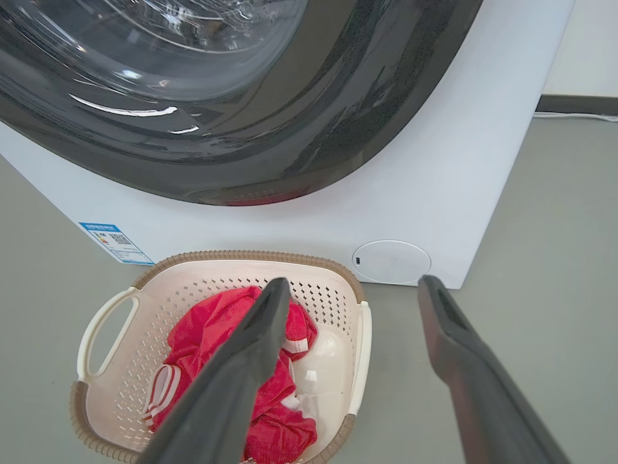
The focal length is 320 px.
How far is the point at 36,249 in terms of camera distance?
0.77m

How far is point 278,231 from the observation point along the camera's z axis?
46.1cm

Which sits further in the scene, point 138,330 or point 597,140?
point 597,140

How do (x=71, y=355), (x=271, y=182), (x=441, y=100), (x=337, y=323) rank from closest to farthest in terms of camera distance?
(x=441, y=100)
(x=271, y=182)
(x=337, y=323)
(x=71, y=355)

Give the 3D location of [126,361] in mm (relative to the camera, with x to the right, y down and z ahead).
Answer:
(-220, 157, 398)

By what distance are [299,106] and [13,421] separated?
682 millimetres

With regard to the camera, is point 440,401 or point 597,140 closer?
point 440,401

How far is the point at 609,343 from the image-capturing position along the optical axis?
0.36m

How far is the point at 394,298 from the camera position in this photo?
0.49m

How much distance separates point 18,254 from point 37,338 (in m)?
0.27

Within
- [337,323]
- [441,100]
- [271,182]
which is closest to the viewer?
[441,100]

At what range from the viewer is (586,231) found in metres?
0.47

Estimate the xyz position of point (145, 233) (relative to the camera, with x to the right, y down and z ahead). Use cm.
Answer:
(-25.1, 0.4, 52.5)

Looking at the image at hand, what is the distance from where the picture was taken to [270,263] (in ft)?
1.34

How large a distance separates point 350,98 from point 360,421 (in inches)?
14.85

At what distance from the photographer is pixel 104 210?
0.50 metres

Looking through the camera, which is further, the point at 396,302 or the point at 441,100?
the point at 396,302

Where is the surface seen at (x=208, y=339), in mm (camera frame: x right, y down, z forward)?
(-126, 137, 410)

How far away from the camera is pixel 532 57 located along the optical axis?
0.753 feet

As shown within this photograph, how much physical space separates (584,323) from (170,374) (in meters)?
0.57

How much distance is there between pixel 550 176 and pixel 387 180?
44.0 centimetres

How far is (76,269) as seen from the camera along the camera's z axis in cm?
69.5

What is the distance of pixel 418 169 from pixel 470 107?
0.270ft
